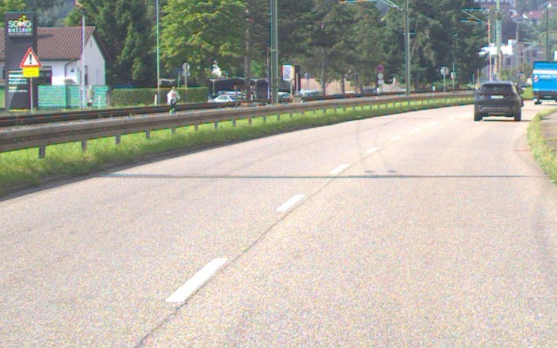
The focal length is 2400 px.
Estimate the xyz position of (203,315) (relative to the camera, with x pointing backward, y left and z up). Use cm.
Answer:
(-1545, 48, -90)

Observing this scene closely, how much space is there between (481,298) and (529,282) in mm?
1436

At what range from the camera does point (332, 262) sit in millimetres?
20058

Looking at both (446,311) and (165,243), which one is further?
(165,243)

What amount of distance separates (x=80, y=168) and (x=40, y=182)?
364cm

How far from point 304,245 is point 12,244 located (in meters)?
2.65

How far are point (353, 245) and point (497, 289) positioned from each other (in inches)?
185

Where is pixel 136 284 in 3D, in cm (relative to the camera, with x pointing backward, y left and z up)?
(-1779, 104, -81)

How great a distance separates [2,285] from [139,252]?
3.56 meters

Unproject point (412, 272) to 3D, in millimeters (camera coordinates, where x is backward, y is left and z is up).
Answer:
(-18914, -1058, -773)

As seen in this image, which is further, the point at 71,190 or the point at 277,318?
the point at 71,190

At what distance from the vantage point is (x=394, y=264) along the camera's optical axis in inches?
773

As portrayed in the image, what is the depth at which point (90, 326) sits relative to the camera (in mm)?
14830

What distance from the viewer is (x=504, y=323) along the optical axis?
49.5 feet

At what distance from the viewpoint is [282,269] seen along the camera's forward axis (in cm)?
1937

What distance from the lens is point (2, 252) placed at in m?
20.8

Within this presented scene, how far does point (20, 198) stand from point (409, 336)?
15.5m

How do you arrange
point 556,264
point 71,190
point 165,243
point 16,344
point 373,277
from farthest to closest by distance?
point 71,190
point 165,243
point 556,264
point 373,277
point 16,344

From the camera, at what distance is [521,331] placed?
14.6 meters

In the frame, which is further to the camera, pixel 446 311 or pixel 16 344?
pixel 446 311

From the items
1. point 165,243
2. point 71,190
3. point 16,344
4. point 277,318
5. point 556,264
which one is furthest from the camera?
point 71,190

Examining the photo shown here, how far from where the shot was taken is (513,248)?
71.9 feet

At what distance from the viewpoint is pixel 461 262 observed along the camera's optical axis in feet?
65.5
